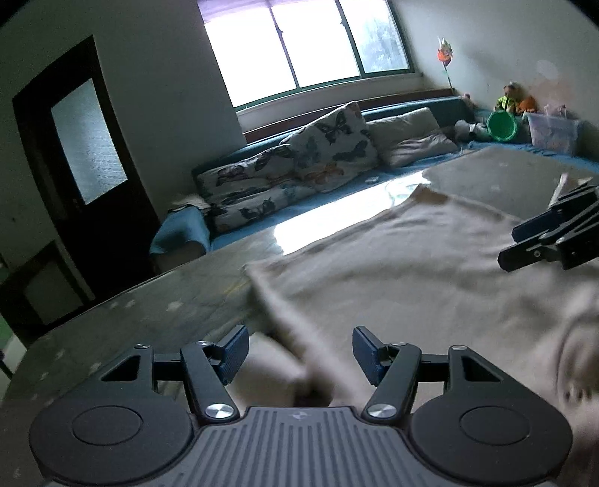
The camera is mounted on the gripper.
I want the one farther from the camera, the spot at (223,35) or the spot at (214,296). The spot at (223,35).
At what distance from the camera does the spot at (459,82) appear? 1.88 metres.
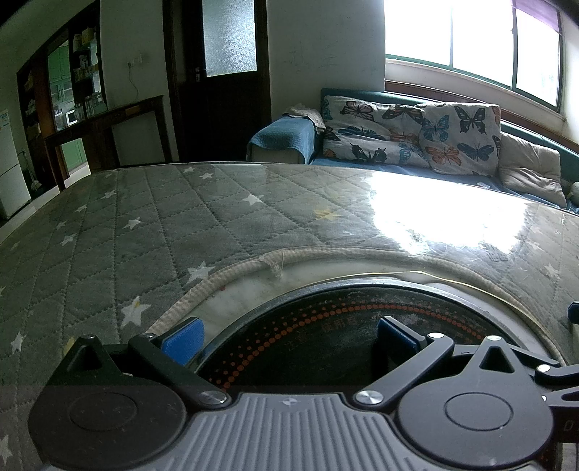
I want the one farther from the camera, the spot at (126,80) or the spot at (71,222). The spot at (126,80).
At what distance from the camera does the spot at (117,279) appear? 0.18 metres.
